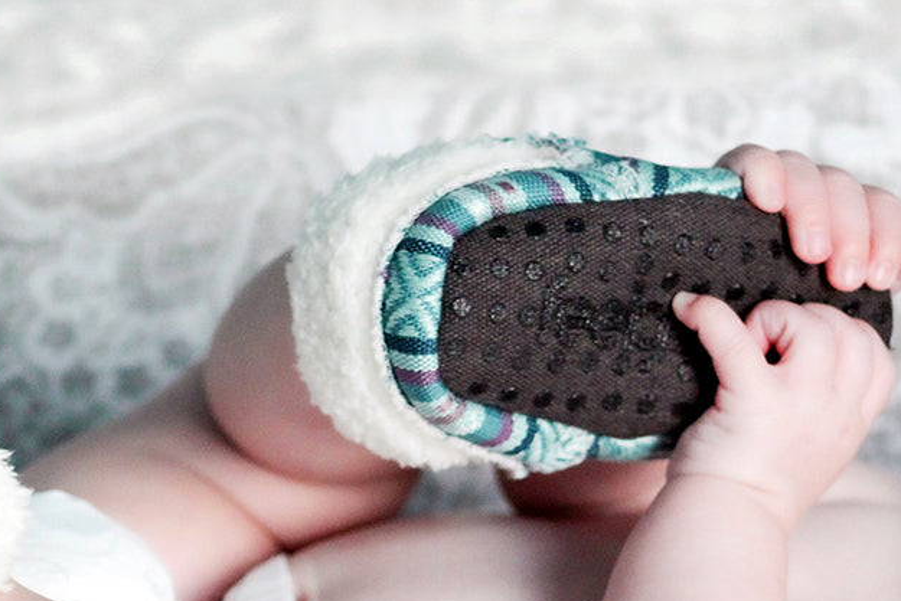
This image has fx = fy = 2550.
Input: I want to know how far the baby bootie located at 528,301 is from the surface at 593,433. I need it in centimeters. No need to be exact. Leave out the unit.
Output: 4
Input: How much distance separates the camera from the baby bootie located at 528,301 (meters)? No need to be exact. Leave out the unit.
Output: 0.53
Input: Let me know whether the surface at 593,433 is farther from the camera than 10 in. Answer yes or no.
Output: yes
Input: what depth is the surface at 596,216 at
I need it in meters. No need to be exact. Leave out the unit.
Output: 0.53
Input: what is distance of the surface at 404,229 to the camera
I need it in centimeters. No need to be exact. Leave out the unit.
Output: 53
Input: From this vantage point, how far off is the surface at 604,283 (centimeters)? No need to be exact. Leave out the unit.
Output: 53
